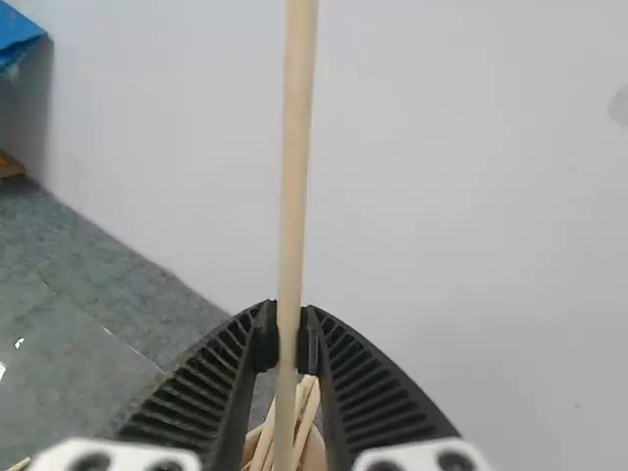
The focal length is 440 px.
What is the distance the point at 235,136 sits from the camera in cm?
38.0

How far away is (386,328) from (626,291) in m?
0.178

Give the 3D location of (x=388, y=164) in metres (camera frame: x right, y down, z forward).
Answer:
(0.060, -0.049, 0.334)

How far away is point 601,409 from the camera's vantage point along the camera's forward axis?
13.29 inches

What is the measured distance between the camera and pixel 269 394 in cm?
42.9

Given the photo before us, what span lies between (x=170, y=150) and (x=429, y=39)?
25.2 cm

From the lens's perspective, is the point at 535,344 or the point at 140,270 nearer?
the point at 535,344

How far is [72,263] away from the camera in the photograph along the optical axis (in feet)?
1.601

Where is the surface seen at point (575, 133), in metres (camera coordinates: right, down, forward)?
(0.163, -0.059, 0.274)

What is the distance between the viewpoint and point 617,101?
0.847ft

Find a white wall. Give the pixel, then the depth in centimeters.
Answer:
(471, 146), 30.3 centimeters

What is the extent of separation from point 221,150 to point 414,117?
17.2 centimetres

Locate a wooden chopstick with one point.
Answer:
[295, 146]

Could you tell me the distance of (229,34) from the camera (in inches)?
13.23

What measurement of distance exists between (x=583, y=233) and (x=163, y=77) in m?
0.345

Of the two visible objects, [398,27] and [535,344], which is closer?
[398,27]

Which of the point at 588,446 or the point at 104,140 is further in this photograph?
the point at 104,140

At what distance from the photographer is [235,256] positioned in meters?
0.444

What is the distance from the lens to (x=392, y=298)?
378 mm
